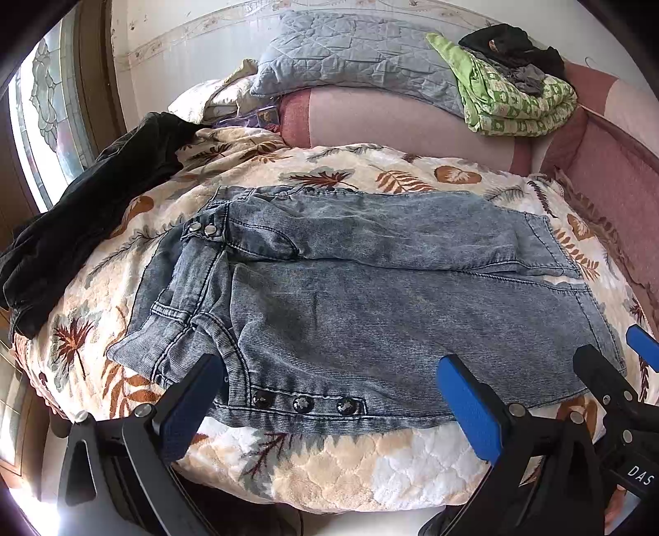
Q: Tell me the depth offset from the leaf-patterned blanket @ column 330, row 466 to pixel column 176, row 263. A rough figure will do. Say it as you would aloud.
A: one hundred seventeen millimetres
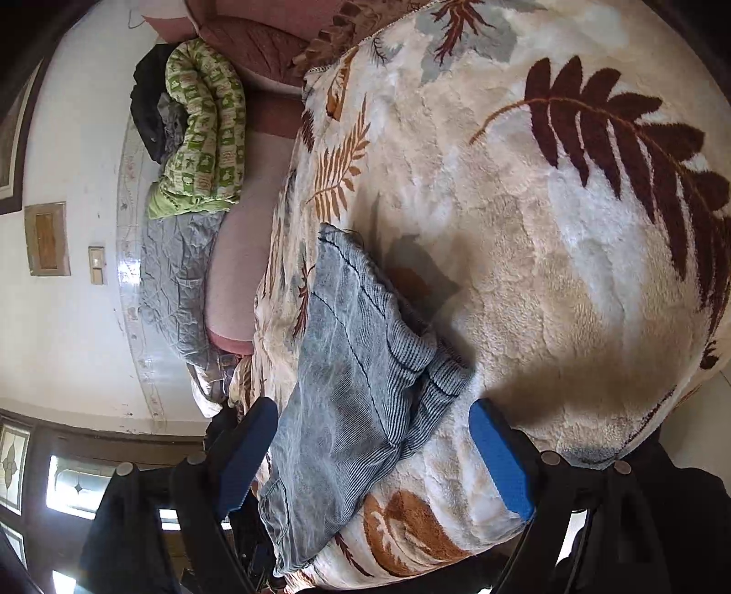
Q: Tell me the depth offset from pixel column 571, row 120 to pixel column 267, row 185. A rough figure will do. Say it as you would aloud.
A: five hundred thirty-three millimetres
